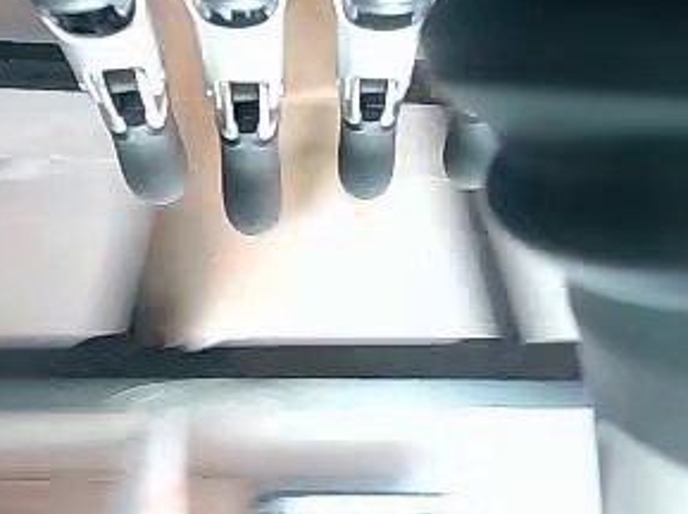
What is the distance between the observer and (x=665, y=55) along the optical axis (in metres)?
0.051

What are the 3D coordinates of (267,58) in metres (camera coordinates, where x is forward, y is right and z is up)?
(0.144, -0.015, 0.039)

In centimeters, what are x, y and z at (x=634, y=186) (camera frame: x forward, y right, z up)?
(5.8, 2.2, 0.5)

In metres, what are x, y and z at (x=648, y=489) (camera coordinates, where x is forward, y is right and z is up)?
(0.067, 0.028, -0.022)

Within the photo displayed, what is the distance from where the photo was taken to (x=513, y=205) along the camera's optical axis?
6.5 cm

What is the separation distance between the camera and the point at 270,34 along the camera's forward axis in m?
0.142

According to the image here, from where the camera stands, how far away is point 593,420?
0.076 metres

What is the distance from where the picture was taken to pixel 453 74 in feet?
0.210

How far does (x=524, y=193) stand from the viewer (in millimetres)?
65

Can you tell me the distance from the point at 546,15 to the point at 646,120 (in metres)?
0.010

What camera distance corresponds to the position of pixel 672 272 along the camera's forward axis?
60 mm

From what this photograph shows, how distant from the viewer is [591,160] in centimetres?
5.9

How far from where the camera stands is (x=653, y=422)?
67 mm
